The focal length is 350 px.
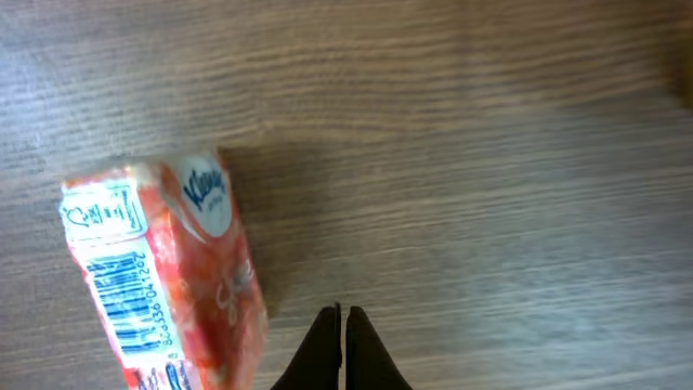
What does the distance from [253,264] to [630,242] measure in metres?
0.15

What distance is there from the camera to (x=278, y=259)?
5.46 inches

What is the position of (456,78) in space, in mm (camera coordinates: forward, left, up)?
(128, -41, 42)

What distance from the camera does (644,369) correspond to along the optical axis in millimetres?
157

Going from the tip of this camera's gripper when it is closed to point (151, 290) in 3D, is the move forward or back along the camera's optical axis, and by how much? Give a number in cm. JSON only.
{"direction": "back", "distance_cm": 1.9}

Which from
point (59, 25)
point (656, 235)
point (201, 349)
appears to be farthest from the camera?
point (656, 235)

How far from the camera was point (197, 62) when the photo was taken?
0.12 meters

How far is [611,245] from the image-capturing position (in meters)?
0.14

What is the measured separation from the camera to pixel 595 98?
0.431 ft

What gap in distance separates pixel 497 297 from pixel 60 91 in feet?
0.60

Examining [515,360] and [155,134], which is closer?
[155,134]

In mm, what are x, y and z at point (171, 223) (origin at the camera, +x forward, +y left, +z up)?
(76, 37, -6)

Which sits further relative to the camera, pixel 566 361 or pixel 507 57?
pixel 566 361

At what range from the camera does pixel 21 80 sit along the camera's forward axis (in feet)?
0.40

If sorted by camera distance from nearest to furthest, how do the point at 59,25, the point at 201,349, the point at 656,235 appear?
the point at 201,349, the point at 59,25, the point at 656,235

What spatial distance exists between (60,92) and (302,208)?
0.312 ft

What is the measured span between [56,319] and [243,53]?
0.423ft

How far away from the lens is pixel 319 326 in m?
0.08

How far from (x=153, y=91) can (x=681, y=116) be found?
7.81 inches

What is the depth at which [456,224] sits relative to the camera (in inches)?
5.47

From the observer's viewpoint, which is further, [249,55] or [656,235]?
[656,235]

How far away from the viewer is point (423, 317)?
0.15 m

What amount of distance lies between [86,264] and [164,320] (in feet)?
0.07

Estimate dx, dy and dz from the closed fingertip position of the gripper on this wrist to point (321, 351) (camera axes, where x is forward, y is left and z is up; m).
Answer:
(-0.027, 0.004, 0.004)

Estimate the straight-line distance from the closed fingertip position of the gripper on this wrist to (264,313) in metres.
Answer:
0.05

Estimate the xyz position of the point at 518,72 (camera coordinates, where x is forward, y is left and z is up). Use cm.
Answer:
(12.8, -6.4, 4.5)

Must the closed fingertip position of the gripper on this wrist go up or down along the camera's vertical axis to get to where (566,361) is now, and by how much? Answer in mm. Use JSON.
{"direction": "down", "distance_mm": 39}
